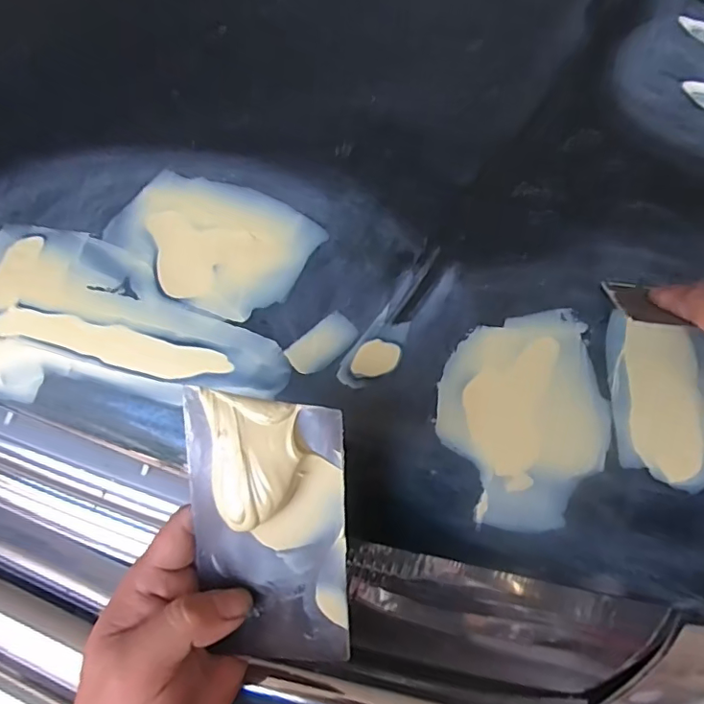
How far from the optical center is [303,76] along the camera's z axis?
1.443 ft

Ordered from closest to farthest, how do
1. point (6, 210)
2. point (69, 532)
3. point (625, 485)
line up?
1. point (625, 485)
2. point (6, 210)
3. point (69, 532)

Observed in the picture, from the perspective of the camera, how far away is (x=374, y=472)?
12.32 inches

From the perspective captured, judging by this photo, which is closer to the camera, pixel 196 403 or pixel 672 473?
pixel 196 403

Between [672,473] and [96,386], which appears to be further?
[96,386]

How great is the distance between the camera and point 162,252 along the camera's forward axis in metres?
0.366

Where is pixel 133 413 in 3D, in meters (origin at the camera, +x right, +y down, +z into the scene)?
(-0.140, 0.040, 0.344)

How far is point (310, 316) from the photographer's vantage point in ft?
1.118

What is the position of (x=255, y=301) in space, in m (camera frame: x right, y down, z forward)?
(-0.062, -0.033, 0.347)

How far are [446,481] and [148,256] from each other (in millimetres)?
247

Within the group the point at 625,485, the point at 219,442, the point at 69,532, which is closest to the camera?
the point at 219,442

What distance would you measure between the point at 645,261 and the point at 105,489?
2.019 feet

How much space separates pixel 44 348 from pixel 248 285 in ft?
0.467

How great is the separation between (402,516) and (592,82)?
391 millimetres

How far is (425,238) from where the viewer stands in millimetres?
362

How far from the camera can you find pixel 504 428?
1.031 feet

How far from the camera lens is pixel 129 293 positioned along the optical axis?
35.6 cm

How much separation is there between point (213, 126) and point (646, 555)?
0.412 meters

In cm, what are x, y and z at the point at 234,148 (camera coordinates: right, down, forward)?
(-8.9, -15.4, 40.4)

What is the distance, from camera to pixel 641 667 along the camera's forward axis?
16.77 inches

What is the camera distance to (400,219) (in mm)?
373

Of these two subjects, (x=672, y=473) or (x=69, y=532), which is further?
(x=69, y=532)

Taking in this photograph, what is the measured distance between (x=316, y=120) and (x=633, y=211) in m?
0.242
